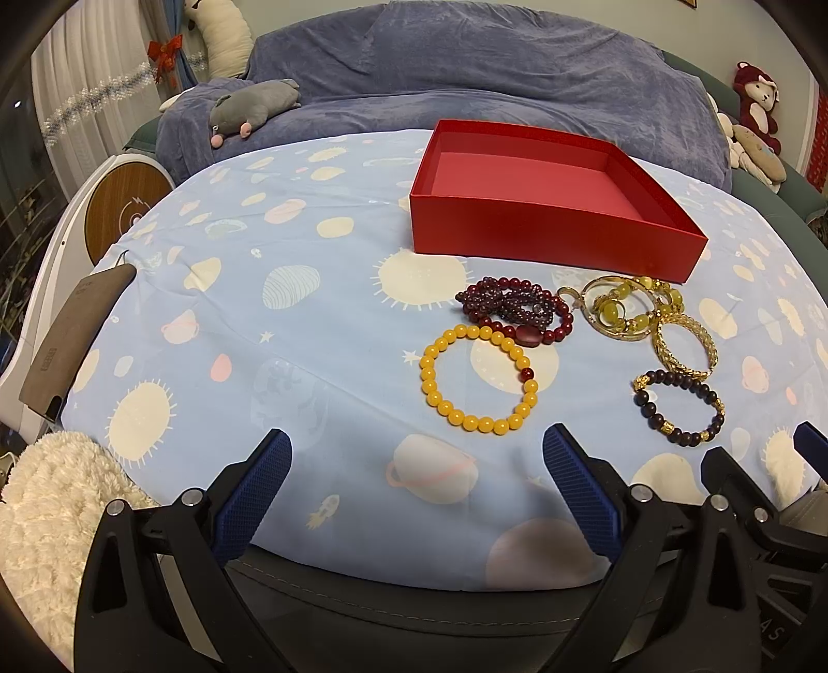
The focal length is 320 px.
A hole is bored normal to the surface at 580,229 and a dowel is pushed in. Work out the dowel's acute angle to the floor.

2°.

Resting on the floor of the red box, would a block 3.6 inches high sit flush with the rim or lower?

No.

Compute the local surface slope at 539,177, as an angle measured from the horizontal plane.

1°.

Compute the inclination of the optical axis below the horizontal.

51°.

